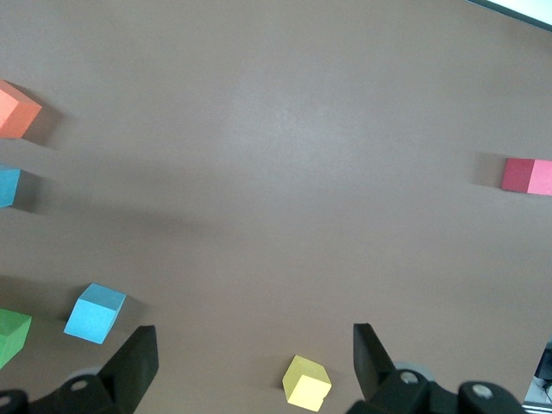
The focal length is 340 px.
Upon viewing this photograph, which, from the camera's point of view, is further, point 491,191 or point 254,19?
point 491,191

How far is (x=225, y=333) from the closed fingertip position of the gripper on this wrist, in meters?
0.483

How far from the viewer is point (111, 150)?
52.5 cm

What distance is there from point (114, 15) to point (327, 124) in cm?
36.6

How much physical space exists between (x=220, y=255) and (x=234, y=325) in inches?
5.36

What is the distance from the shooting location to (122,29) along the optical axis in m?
0.497

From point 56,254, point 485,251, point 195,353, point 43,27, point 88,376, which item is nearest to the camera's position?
point 88,376

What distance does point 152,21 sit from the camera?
50.1cm

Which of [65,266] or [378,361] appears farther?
[65,266]

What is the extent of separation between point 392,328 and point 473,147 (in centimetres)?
37.6

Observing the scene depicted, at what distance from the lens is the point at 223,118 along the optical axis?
54.1cm

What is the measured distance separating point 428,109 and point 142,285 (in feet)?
1.919

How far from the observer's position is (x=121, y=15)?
0.494m

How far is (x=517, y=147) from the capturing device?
622 mm

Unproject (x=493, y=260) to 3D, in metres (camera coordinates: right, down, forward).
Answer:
(0.430, 0.103, 0.660)

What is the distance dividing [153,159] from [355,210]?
35.6cm

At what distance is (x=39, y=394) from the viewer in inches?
22.79

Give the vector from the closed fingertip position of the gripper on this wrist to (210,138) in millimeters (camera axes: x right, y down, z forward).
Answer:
(-98, -174, 379)

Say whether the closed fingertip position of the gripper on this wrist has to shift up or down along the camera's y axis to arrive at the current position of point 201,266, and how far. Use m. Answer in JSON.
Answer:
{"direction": "down", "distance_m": 0.042}

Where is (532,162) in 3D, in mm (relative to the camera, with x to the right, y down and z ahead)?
(442, -80, 574)

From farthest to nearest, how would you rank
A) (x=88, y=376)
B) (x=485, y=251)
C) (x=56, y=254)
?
(x=485, y=251) > (x=56, y=254) > (x=88, y=376)

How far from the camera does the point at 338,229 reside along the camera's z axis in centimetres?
60.2

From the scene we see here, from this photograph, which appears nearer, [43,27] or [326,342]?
[43,27]

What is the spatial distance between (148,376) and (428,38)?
638 millimetres

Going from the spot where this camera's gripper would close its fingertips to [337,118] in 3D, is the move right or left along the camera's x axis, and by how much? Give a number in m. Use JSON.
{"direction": "right", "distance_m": 0.112}

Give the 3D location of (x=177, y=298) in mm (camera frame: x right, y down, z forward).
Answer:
(-177, 158, 583)

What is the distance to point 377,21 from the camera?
548mm
